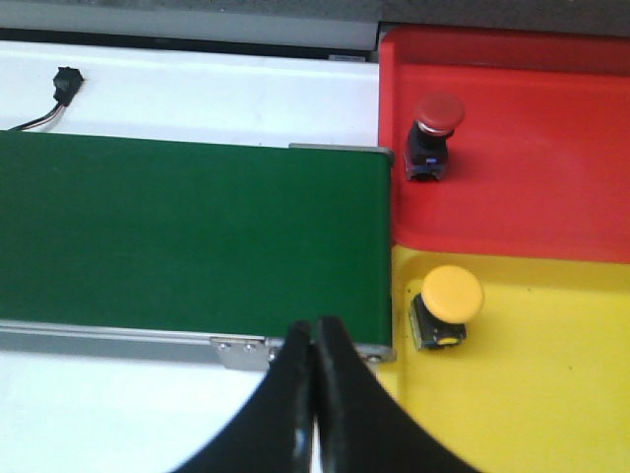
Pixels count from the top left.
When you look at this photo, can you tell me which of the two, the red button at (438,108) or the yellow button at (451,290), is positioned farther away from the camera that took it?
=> The red button is farther.
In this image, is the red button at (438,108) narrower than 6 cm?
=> Yes.
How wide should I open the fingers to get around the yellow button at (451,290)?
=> I'd say 3.6 cm.
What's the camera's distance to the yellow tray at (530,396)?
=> The yellow tray at (530,396) sits about 33.8 cm away.
